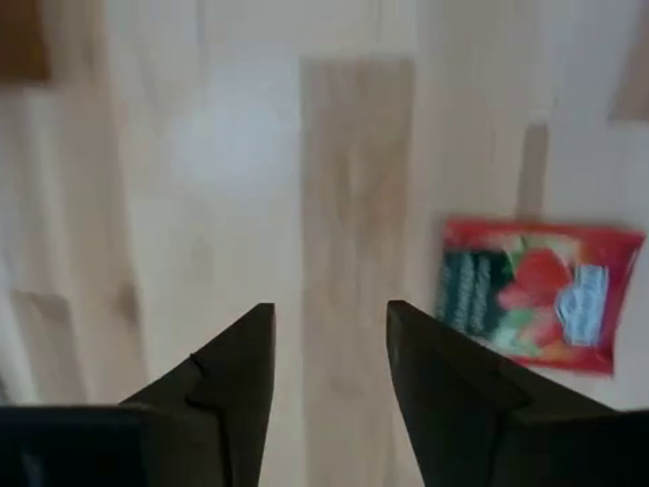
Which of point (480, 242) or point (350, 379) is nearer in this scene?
point (480, 242)

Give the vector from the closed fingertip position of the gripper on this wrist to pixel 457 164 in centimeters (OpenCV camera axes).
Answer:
(5.2, -5.3, 7.4)

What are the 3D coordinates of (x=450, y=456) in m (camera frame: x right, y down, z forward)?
(0.021, 0.035, 0.074)

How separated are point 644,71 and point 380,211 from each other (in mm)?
107

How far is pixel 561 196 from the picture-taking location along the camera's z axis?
0.600 feet

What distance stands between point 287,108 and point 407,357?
12.9 cm

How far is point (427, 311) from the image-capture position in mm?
205

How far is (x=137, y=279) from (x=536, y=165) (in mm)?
192

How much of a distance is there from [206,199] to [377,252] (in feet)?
0.273

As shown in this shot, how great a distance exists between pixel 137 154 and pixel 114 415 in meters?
0.189

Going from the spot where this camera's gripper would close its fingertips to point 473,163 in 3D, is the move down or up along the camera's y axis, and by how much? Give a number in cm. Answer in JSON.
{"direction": "up", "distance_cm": 5.3}

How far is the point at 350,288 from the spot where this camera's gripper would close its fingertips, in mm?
98

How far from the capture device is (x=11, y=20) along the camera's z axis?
188 millimetres

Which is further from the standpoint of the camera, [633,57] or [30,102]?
[30,102]

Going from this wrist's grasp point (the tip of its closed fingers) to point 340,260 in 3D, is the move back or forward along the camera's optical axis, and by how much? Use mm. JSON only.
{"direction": "forward", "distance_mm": 94}

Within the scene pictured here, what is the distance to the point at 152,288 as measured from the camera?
0.727 ft

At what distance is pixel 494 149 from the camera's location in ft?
0.593

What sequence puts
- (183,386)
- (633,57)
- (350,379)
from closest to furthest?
1. (183,386)
2. (633,57)
3. (350,379)

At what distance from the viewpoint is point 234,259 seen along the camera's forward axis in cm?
21.0

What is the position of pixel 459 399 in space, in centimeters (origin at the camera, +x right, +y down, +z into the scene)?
(2.1, 2.5, 7.0)

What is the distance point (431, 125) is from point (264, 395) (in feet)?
0.438

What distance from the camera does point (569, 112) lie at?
17.3cm

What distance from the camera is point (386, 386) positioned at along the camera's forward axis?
0.220 meters

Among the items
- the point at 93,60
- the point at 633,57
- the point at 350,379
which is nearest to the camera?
the point at 633,57

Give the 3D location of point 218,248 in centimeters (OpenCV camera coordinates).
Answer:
(-5.2, 0.2, 21.0)

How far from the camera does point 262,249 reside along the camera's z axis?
0.207 m
